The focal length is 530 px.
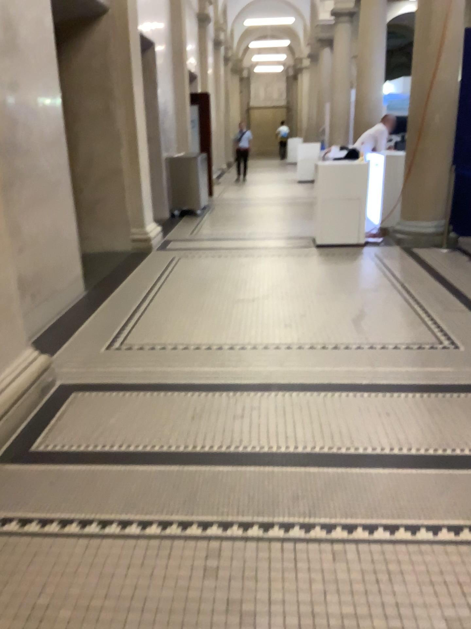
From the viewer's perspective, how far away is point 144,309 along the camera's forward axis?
445 cm

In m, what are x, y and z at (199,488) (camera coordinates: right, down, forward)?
(-0.15, 0.75, 2.20)

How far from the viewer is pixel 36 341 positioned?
3828 mm

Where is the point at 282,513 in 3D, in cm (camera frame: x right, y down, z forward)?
(18, 79, 204)

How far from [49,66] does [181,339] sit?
239cm

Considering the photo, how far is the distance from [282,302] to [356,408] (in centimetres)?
185

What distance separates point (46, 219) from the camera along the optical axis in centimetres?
415

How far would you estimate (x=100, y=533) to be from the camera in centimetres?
198

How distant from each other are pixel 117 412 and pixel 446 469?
5.42ft

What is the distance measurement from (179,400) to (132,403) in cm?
26

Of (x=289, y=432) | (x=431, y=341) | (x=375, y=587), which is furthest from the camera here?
(x=431, y=341)

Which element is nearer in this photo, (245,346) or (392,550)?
(392,550)

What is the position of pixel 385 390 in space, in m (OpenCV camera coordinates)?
(0.86, 0.47, 3.03)

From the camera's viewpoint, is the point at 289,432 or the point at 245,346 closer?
the point at 289,432

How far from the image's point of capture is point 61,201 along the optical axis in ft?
15.0

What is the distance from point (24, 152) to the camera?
12.3ft

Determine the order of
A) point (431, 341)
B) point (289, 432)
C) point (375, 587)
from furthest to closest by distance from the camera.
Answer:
point (431, 341) → point (289, 432) → point (375, 587)

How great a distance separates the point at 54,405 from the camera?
2.93 m

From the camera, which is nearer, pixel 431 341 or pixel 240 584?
pixel 240 584

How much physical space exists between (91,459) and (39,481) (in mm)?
240

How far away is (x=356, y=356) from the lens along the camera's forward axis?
3471 millimetres

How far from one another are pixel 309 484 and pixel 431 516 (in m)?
0.49

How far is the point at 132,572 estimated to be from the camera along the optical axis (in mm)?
1803
